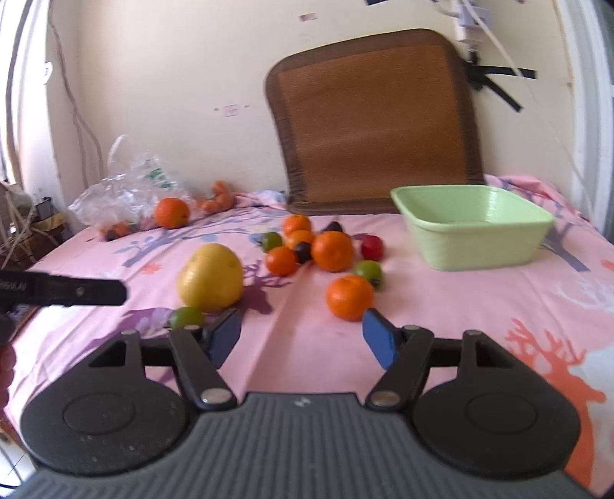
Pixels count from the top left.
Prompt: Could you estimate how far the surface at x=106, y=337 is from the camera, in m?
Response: 0.232 m, roughly.

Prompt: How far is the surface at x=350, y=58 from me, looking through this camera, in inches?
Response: That's 17.5 in.

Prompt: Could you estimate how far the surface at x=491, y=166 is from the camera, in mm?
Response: That's 458 mm.

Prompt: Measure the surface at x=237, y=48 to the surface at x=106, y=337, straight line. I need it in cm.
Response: Around 59.1 cm.

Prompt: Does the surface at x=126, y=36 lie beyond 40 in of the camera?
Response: Nope.

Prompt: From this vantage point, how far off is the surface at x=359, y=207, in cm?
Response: 49.0 cm, roughly.

